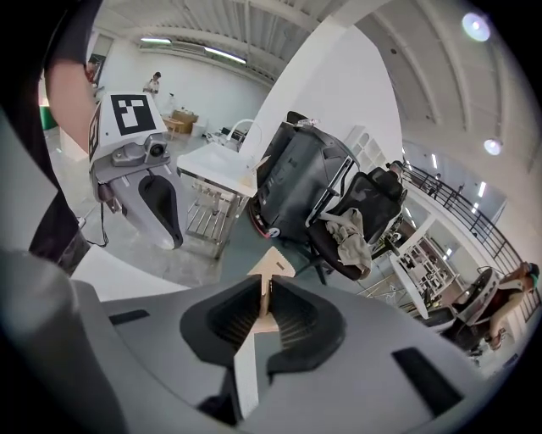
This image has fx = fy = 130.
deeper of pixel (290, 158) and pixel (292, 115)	Pixel (292, 115).
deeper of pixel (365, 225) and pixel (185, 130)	Pixel (185, 130).
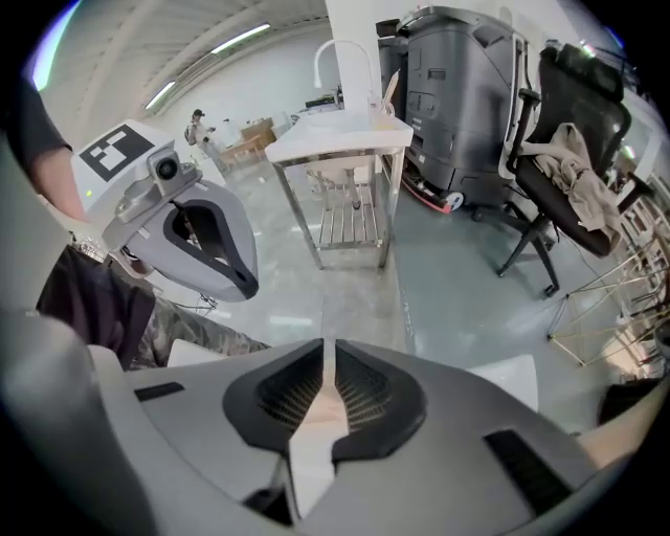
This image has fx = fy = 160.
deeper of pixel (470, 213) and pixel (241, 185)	Pixel (241, 185).
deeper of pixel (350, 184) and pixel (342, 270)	Pixel (342, 270).
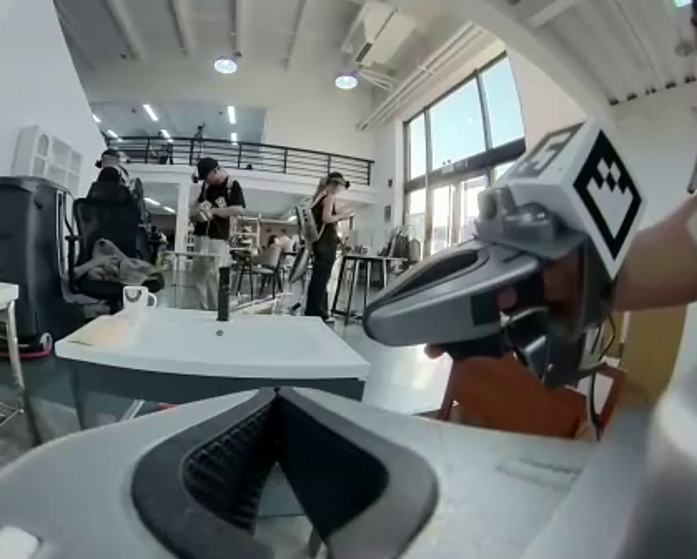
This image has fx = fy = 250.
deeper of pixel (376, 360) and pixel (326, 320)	Pixel (326, 320).
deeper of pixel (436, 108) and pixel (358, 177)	Pixel (358, 177).
